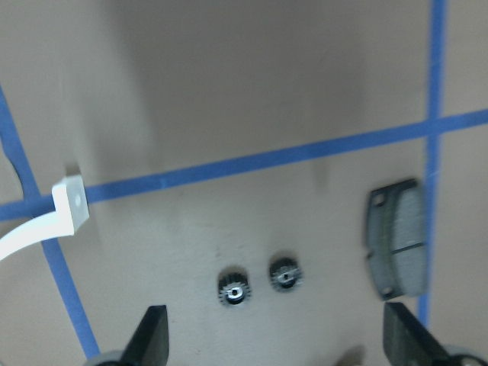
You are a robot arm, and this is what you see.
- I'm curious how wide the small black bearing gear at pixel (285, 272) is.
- I'd estimate 2.5 centimetres.
